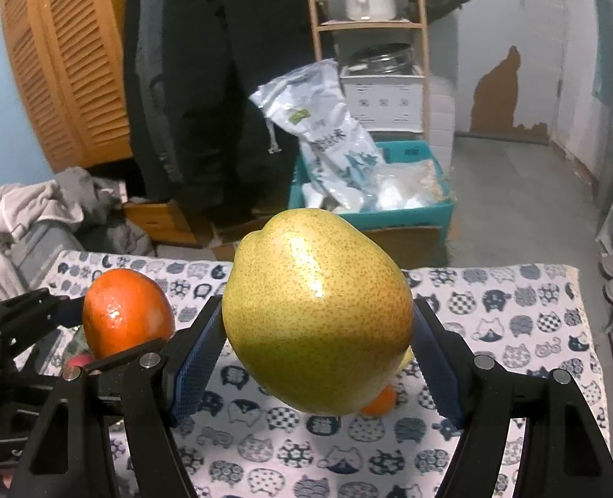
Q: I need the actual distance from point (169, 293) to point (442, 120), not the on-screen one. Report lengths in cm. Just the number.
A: 109.5
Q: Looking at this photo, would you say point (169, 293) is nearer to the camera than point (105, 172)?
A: yes
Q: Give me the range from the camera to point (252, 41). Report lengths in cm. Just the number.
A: 52.8
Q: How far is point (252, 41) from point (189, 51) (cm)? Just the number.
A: 14.3
